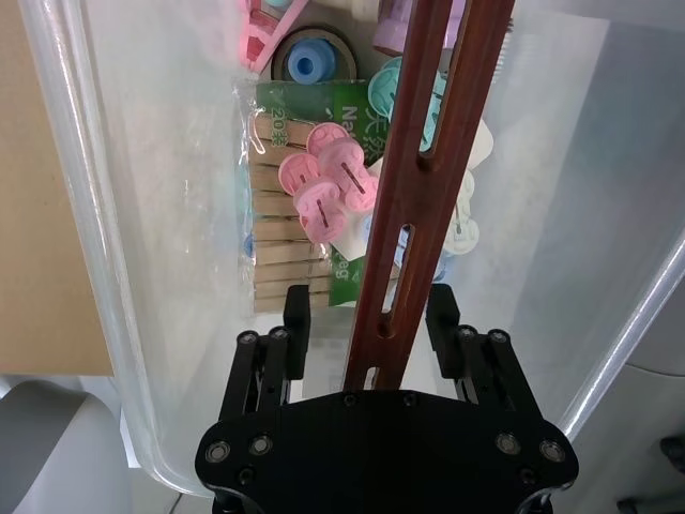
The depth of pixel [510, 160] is 26.5 centimeters.
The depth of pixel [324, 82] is 22.7 centimeters.
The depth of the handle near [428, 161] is 11.3 centimeters.
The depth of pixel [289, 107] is 22.9 centimeters.
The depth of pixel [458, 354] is 15.0 centimeters.
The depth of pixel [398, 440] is 11.0 centimeters.
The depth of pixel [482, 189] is 27.4 centimeters.
